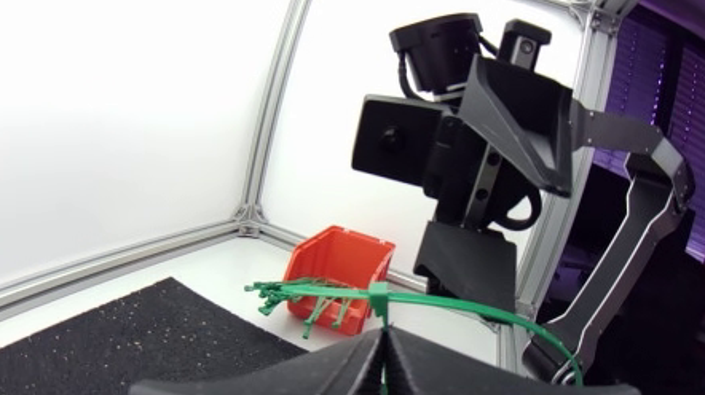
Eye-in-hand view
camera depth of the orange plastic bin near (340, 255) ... 74.7 centimeters
